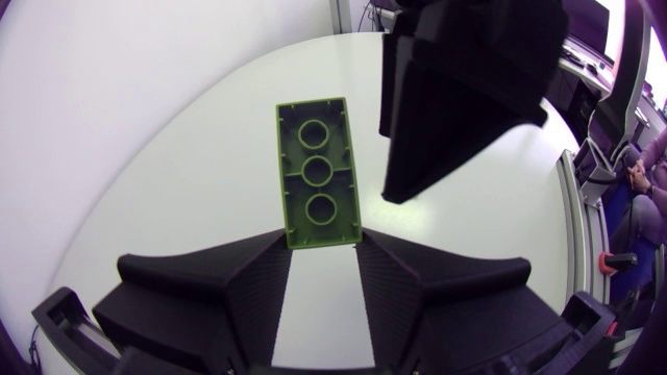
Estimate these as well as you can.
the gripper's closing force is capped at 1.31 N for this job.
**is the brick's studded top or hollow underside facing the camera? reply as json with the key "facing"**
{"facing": "hollow underside"}

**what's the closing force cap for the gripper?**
the closing force is capped at 1.31 N.

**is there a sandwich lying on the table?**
no, there's no sandwich on the table.

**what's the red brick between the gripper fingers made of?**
it's green, not red; looks like plastic

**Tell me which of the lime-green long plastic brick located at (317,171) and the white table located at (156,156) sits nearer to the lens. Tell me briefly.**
Closer: the lime-green long plastic brick

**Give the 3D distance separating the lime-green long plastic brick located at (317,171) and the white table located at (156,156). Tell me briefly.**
Around 50.4 centimeters, point to point.

